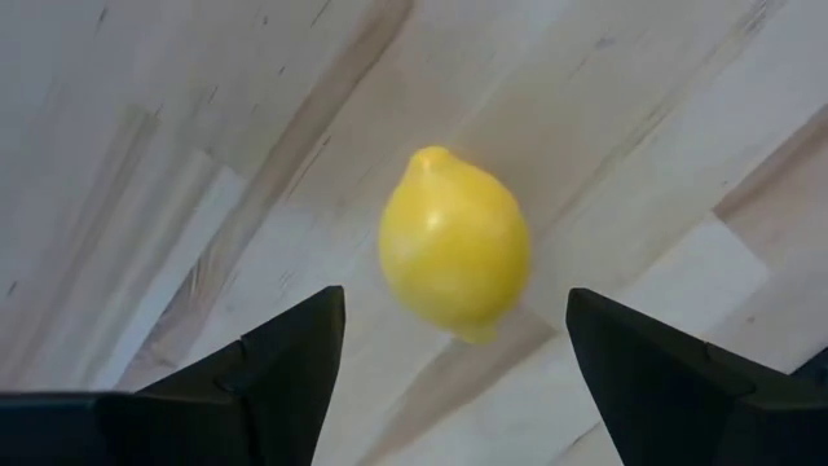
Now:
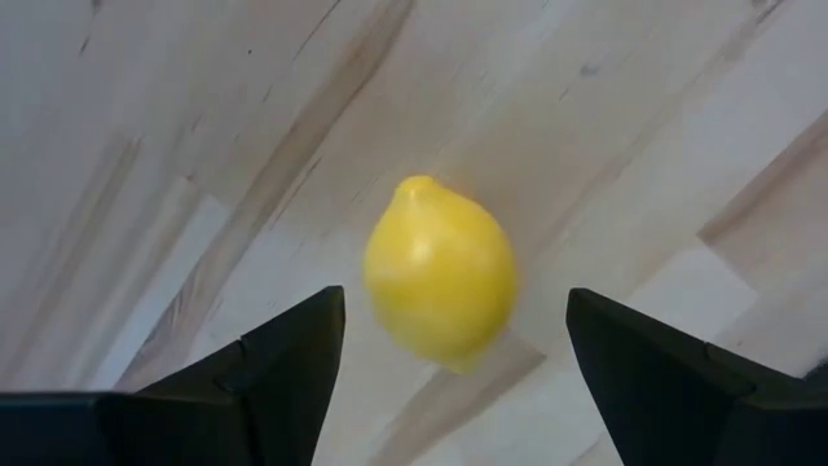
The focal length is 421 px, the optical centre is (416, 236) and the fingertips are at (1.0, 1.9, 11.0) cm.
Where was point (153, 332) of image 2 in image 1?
[170, 303]
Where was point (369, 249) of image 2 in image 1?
[383, 220]
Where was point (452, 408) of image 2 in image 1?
[464, 379]
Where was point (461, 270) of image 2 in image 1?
[474, 242]
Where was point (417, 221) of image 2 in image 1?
[431, 193]
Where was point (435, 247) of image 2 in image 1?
[449, 219]
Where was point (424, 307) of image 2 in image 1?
[438, 278]
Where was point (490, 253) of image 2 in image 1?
[504, 225]
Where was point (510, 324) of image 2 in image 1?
[522, 297]
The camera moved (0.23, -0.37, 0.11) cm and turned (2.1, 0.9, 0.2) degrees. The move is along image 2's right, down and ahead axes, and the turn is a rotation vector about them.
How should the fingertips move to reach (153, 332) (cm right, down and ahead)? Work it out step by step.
In image 1: (170, 303)
Lens distortion: small
Without the rotation = (170, 303) rotated by (-2.1, -0.9, -0.2) degrees = (160, 321)
Shift in y = 321 - 332 = -11 px
Pixels from centre = 321 - 236 = 85 px
Depth = (focal length * move down - pixels from centre * move ahead) / shift = (421 * (-0.37) - 85 * 0.11) / (-11) = (-155.77 - 9.35) / (-11) = -165.12 / (-11) = 15.0 cm
Right of the camera = (x - centre x) * depth / focal length = (153 - 416) * 15.0 / 421 = -9.4 cm
Down from the camera = (y - centre y) * depth / focal length = (332 - 236) * 15.0 / 421 = 3.4 cm
Offset = (right, down, depth) - fingertips = (-9.4, 3.4, 15.0) - (1.0, 1.9, 11.0) = (-10.4, 1.5, 4.0) cm
Between the fingers? no
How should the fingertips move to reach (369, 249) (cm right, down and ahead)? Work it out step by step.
In image 1: (383, 220)
Lens distortion: small
Without the rotation = (383, 220) rotated by (-2.1, -0.9, -0.2) degrees = (376, 236)
Shift in y = 236 - 249 = -13 px
Pixels from centre = 236 - 236 = 0 px
Depth = (focal length * move down - pixels from centre * move ahead) / shift = (421 * (-0.37) - 0 * 0.11) / (-13) = (-155.77 - 0) / (-13) = -155.77 / (-13) = 12.0 cm
Right of the camera = (x - centre x) * depth / focal length = (369 - 416) * 12.0 / 421 = -1.3 cm
Down from the camera = (y - centre y) * depth / focal length = (249 - 236) * 12.0 / 421 = 0.4 cm
Offset = (right, down, depth) - fingertips = (-1.3, 0.4, 12.0) - (1.0, 1.9, 11.0) = (-2.3, -1.5, 1.0) cm
Between the fingers? no
